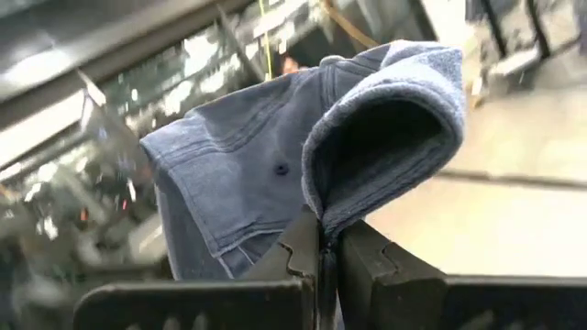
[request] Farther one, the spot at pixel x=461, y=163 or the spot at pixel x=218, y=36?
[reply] The spot at pixel x=218, y=36
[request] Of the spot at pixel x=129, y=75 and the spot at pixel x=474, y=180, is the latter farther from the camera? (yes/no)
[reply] No
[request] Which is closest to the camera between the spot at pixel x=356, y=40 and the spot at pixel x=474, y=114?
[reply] The spot at pixel x=474, y=114
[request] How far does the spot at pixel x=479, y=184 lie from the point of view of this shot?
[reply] Around 6.7 feet
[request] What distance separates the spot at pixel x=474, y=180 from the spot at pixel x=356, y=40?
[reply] Around 10.0 feet
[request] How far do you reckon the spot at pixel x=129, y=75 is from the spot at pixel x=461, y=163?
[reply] Around 11.3 feet
